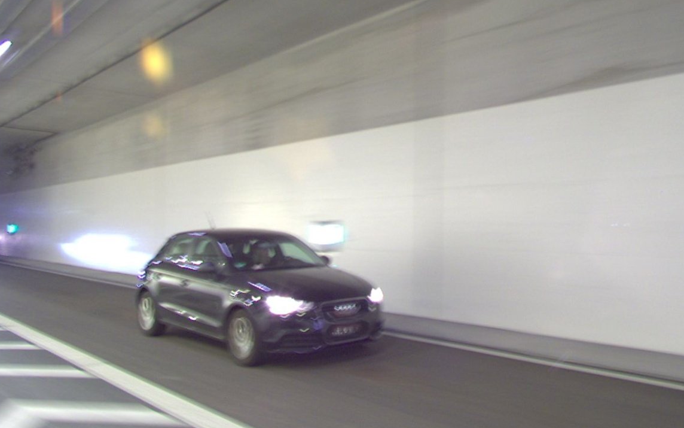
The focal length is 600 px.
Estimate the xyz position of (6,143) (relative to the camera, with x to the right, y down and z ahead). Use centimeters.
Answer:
(-1290, -264, 2406)

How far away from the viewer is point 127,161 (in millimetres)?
18646

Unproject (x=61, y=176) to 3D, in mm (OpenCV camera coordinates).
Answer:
(-10825, -1409, 23928)

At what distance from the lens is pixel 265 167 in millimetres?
12575

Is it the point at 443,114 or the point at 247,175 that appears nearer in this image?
the point at 443,114

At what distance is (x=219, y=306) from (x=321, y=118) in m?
5.18

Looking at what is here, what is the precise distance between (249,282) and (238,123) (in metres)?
6.78

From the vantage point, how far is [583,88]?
7.12 m

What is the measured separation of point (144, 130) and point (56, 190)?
888cm

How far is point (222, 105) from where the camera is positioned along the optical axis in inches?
556

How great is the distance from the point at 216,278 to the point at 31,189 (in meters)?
23.2

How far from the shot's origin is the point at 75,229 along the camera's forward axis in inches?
881

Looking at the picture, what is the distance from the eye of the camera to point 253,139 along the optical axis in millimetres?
12995

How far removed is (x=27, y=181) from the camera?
27.9 meters

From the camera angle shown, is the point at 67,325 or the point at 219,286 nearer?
the point at 219,286

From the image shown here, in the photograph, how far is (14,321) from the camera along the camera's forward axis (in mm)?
11366

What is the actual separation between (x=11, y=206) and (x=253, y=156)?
22.3 m

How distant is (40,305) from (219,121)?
18.3 ft

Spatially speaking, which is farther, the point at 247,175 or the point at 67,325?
the point at 247,175

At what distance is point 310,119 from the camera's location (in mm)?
11417

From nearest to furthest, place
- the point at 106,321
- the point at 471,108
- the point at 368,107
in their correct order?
the point at 471,108 → the point at 368,107 → the point at 106,321

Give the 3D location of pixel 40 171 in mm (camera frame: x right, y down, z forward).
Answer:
(-12697, -1743, 26250)

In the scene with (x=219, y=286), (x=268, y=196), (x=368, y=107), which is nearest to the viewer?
(x=219, y=286)
